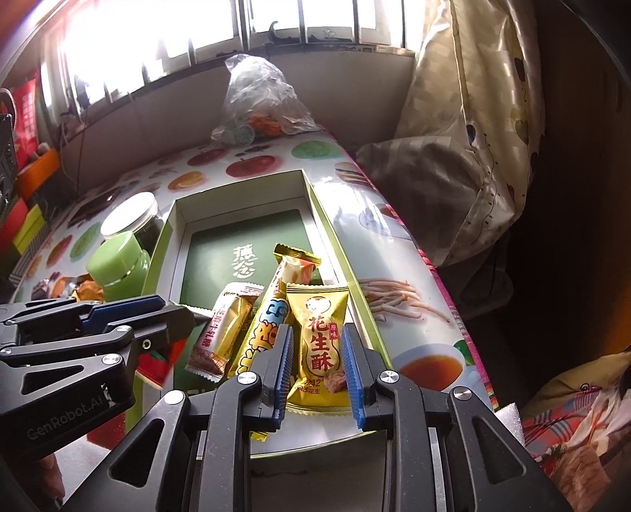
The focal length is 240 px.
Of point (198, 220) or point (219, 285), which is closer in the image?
point (219, 285)

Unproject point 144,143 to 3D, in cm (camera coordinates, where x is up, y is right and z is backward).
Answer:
(34.1, -46.5, -47.8)

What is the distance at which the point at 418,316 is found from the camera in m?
0.154

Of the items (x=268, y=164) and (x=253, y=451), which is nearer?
(x=253, y=451)

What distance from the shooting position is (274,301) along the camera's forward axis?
14.4 centimetres

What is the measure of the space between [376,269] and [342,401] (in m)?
0.106

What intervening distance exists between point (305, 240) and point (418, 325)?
12.0 centimetres

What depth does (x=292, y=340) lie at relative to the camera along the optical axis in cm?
11.2

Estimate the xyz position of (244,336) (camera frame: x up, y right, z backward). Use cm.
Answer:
(-4.3, -4.4, -14.4)

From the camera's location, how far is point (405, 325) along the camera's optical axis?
0.150m

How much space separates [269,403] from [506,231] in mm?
534

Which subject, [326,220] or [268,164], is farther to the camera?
[268,164]

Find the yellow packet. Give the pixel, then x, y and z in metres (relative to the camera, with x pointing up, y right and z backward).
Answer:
(319,342), at (-0.040, 0.003, -0.125)

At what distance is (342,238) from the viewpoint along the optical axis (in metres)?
0.212

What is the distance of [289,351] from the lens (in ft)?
0.334

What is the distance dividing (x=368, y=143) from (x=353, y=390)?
66.9 centimetres

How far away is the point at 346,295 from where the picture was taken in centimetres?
14.8

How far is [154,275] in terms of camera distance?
0.165m
